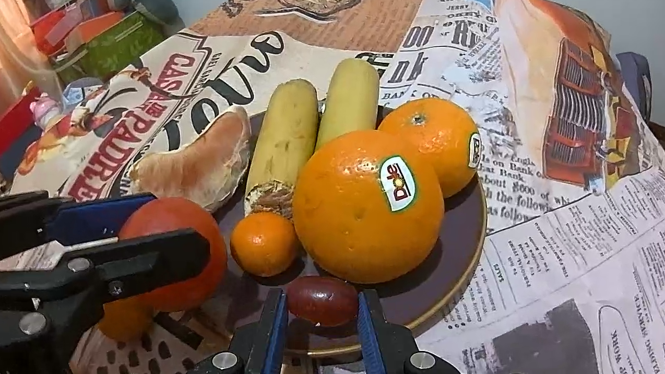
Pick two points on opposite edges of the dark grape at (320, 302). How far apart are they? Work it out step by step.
True span ~ 1.9 cm
Edges: (317, 325), (325, 277)
Span in the image = sqrt((325 - 317)**2 + (325 - 277)**2) = 49 px
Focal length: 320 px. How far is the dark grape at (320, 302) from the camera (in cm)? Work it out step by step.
Depth = focal length * true span / span in the image = 320 * 1.9 / 49 = 12.4 cm
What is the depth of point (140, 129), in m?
0.30
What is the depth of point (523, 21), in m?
0.28
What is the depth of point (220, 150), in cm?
19.5
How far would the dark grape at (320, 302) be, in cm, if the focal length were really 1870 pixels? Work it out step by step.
Depth = focal length * true span / span in the image = 1870 * 1.9 / 49 = 72.5 cm
